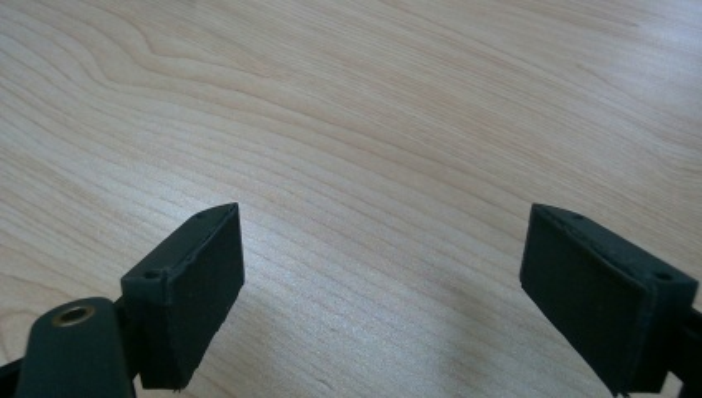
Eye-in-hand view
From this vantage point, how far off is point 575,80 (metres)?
0.180 metres
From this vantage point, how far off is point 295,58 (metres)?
0.180 metres
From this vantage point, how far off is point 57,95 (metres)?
0.161 metres
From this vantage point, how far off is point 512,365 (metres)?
0.110 metres
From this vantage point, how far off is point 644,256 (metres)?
0.068 metres
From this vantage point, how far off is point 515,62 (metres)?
0.185 metres
